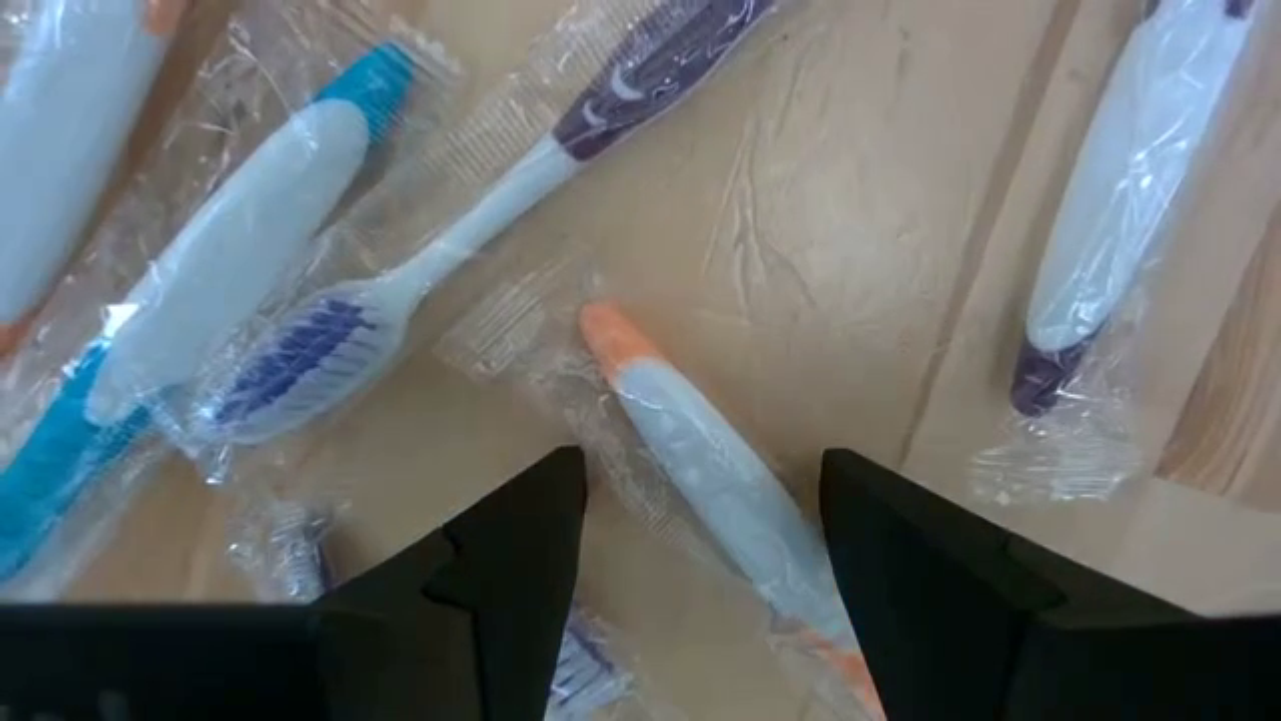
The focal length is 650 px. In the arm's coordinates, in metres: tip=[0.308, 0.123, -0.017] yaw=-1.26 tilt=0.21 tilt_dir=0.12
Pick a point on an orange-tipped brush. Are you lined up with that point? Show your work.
Orange-tipped brush: pixel (689, 451)
Going straight down, the gripper lands at: (702, 474)
Offset right in the image: about -0.003 m
Offset up in the image: about 0.007 m
Image right, in the arm's axes = (cos(yaw), sin(yaw)) = (cos(-1.26), sin(-1.26)) = (0.306, -0.952)
Image up, in the arm's axes = (-sin(yaw), cos(yaw)) = (0.952, 0.306)
Move = offset right * image right + offset up * image up = -0.003 * (0.306, -0.952) + 0.007 * (0.952, 0.306) = (0.006, 0.005) m
Goal = tip + move = (0.308, 0.123) + (0.006, 0.005) = (0.314, 0.128) m
Distance to move = sqrt(0.006^2 + 0.005^2) = 0.008 m
Lined up (within 0.02 m)? 0.008 < 0.02, so yes
